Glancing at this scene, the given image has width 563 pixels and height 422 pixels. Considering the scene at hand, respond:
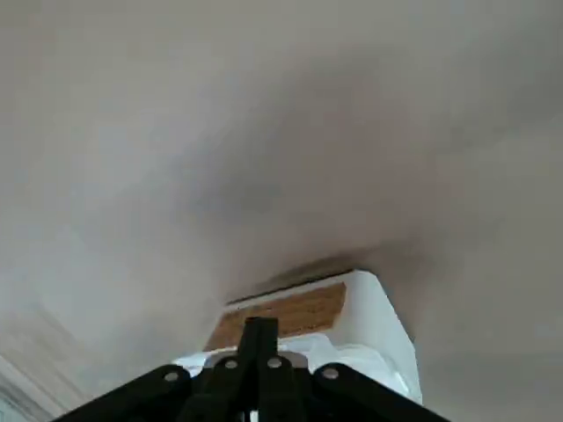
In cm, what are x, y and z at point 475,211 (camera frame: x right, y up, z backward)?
(16.3, 0.1, -28.6)

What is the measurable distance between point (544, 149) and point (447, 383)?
0.955 feet

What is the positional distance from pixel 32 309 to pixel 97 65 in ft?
1.47

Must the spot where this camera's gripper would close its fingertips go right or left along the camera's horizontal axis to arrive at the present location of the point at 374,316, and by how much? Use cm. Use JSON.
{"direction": "right", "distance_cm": 8.7}

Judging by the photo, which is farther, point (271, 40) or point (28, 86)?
point (28, 86)

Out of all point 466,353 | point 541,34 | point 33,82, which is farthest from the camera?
point 466,353

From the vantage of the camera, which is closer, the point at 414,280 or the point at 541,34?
the point at 541,34

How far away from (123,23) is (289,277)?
28.4 cm

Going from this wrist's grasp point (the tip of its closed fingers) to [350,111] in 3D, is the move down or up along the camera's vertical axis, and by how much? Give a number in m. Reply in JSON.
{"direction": "up", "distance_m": 0.135}

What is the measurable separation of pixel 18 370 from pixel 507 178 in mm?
891

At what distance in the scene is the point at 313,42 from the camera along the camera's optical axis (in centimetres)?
25.2

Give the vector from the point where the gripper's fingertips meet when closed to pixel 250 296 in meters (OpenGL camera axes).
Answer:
(-0.030, -0.046, -0.251)

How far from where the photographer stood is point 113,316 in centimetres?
50.2

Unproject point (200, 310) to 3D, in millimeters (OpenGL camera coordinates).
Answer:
(-108, -129, -445)

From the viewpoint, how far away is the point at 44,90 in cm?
33.2

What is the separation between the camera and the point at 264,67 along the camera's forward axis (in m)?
0.27

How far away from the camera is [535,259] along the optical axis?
0.967ft

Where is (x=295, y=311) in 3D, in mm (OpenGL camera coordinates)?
(12, -97, -334)

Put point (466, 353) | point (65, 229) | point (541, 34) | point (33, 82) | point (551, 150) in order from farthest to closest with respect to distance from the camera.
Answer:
point (65, 229) → point (466, 353) → point (33, 82) → point (551, 150) → point (541, 34)

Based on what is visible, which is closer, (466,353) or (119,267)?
(466,353)

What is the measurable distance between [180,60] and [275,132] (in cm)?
9.9

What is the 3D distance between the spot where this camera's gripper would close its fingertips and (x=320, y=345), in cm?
12.9

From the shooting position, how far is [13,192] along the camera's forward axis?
420 mm

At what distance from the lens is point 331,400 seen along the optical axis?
0.318 ft

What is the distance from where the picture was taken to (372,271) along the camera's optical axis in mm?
344

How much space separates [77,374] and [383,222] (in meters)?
0.64

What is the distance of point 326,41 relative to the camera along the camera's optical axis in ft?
0.82
